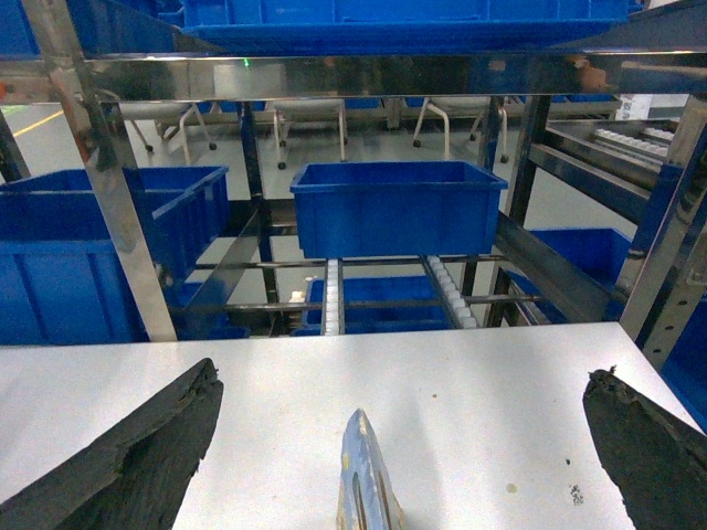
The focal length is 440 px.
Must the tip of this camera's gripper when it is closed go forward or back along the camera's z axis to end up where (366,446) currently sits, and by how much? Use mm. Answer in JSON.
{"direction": "forward", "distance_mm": 188}

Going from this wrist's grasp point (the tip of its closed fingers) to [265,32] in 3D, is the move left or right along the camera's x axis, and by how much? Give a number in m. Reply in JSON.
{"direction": "left", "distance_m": 0.096}

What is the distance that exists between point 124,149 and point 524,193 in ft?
3.38

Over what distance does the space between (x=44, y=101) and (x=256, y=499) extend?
1.410 ft

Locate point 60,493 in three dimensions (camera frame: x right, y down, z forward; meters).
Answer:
(-0.043, 0.031, 0.062)

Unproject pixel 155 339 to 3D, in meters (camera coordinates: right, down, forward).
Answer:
(-0.278, 0.090, 0.591)

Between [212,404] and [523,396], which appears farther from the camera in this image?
[523,396]

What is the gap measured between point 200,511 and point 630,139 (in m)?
1.25

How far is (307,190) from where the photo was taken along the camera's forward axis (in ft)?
3.09

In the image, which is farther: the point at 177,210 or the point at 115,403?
the point at 177,210

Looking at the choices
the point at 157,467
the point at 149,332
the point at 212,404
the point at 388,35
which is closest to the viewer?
the point at 157,467

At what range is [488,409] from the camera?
0.50 meters

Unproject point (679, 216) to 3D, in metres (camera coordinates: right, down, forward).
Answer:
(0.382, -0.066, 0.534)

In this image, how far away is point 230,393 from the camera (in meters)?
0.52

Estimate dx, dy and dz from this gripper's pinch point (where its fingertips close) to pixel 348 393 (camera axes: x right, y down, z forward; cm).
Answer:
(-2.6, 11.9, 41.8)

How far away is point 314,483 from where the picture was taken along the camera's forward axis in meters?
0.43

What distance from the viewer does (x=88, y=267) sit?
0.61m

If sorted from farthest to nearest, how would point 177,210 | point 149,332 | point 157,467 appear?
point 177,210
point 149,332
point 157,467

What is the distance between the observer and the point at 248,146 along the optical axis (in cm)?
115.9

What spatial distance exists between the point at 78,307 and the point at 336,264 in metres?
0.50

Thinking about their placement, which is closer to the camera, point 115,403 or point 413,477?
point 413,477

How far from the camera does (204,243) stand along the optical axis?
1.04 metres

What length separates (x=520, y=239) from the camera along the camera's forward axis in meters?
1.02

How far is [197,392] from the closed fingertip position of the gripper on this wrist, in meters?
0.04

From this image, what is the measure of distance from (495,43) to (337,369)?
40.4cm

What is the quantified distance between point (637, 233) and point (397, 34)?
0.40 meters

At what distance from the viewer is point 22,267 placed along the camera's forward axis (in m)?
0.61
